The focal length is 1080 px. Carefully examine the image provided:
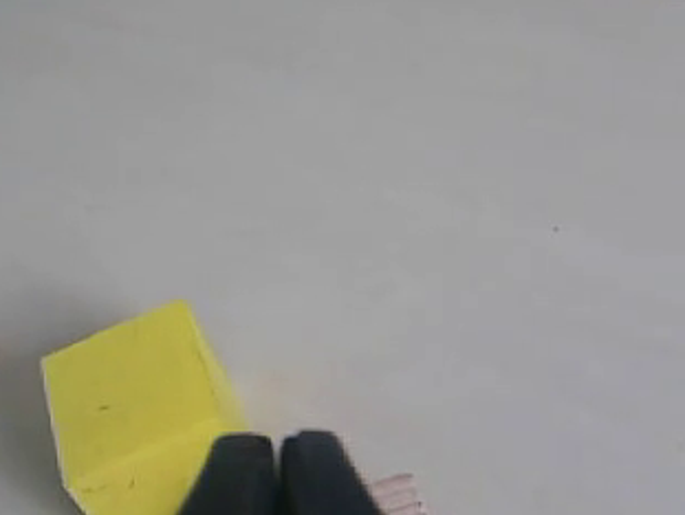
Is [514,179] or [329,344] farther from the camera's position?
[514,179]

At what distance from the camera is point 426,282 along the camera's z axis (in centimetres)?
47.9

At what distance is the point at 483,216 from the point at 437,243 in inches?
0.96

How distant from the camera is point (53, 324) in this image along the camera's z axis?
51.3 cm

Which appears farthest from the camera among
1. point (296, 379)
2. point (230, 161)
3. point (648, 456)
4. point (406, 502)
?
point (230, 161)

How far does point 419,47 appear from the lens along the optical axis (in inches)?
23.08

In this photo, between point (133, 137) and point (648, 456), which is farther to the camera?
point (133, 137)

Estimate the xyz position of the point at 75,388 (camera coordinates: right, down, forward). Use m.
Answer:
(-0.099, 0.049, 0.400)

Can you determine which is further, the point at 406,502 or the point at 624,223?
the point at 624,223

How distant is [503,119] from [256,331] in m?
0.16

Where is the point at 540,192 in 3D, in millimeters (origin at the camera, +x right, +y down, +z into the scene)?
(89, -30, 499)

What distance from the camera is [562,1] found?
584 mm

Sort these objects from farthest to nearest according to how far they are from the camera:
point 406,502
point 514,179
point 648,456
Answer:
point 514,179 → point 648,456 → point 406,502

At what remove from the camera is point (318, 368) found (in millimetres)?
461

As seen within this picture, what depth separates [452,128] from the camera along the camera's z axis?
540 millimetres

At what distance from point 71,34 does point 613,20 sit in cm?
32.8

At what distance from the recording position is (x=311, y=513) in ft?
0.32

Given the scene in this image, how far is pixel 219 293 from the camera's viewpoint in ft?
1.65

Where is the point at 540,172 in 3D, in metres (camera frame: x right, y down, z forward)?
(0.091, -0.039, 0.507)

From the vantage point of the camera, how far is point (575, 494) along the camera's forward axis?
401 mm

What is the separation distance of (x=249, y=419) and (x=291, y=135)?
0.17m

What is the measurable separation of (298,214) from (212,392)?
6.17 inches

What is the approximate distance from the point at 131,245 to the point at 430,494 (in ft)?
0.68
